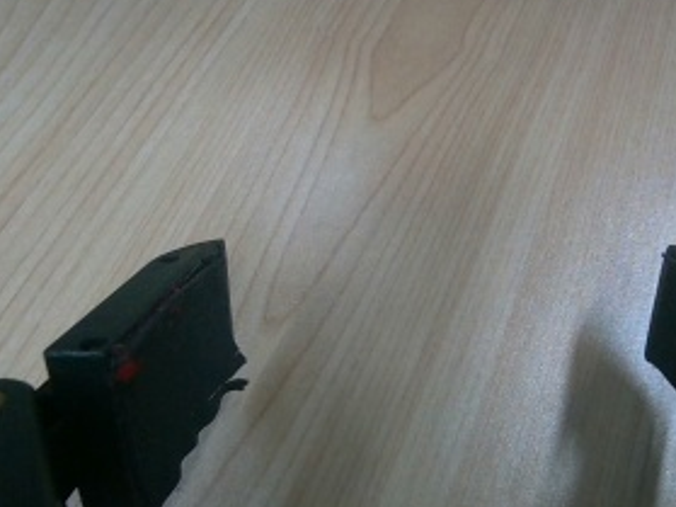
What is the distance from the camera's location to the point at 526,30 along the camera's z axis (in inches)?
5.67

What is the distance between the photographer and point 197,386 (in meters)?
0.08

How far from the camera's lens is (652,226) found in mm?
114

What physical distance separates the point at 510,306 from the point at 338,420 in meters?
0.04

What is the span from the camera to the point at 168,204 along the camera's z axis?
134 mm

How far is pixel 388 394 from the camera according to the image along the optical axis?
10.6cm

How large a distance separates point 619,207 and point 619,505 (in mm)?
64

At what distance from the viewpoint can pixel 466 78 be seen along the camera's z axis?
0.456 ft

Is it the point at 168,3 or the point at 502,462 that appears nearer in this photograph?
the point at 502,462

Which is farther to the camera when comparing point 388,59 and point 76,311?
point 388,59

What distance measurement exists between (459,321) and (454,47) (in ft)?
0.26

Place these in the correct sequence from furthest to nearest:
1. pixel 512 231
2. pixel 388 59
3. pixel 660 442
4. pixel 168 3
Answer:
pixel 168 3
pixel 388 59
pixel 512 231
pixel 660 442

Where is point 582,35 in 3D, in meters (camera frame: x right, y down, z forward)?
(0.069, -0.061, 0.141)

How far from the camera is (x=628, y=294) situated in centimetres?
10.8

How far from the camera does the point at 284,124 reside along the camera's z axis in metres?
0.14

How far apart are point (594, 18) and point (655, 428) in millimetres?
112

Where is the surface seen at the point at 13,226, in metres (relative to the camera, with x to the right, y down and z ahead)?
(-0.079, -0.007, 0.137)

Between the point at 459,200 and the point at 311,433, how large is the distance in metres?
0.06

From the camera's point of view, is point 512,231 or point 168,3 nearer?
point 512,231

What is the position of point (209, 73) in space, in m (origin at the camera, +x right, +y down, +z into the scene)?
(-0.035, -0.050, 0.151)

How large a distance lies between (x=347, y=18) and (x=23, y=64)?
0.313 feet

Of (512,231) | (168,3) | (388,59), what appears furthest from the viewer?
(168,3)

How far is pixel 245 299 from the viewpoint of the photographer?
120 millimetres
